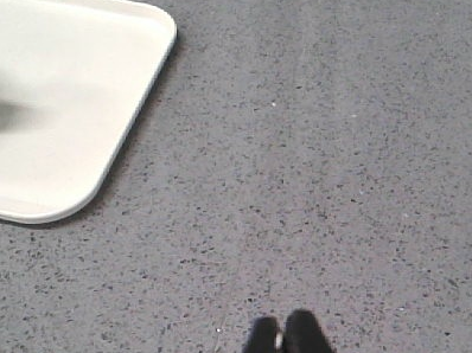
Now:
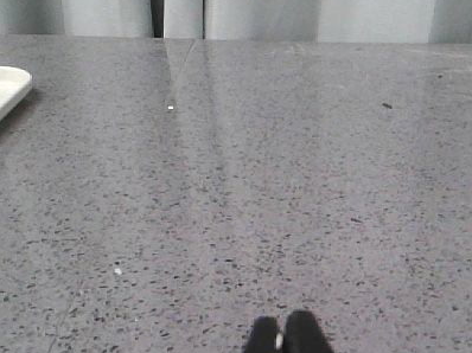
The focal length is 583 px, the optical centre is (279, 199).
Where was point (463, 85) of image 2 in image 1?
out of view
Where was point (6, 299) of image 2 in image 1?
[169, 326]
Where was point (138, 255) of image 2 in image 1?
[267, 294]
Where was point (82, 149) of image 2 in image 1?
[221, 137]
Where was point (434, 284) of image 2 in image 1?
out of view
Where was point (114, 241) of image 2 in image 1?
[248, 272]
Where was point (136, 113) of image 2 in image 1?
[269, 85]
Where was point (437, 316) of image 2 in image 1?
out of view
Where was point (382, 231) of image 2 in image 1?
out of view
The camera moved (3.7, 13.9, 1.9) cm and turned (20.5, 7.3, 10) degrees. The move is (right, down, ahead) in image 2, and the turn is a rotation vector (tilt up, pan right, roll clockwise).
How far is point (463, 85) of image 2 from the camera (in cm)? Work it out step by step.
Same point in image 1: out of view, so can't triangulate
Estimated depth ≈ 48.7 cm
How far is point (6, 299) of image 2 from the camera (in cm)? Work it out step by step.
Same point in image 1: (169, 326)
Lens distortion: small
With the camera's turn undone = (169, 326) rotated by (-20.5, -7.3, -10) degrees = (113, 613)
Parallax in y = 613 - 299 = 314 px
Pixels from centre = 613 - 199 = 414 px
Depth = (focal length × move down - pixels from centre × move ahead) / parallax = (583 × 13.9 - 414 × 1.9) / 314 = (8103.7 - 786.6) / 314 = 7317.1 / 314 = 23.3 cm
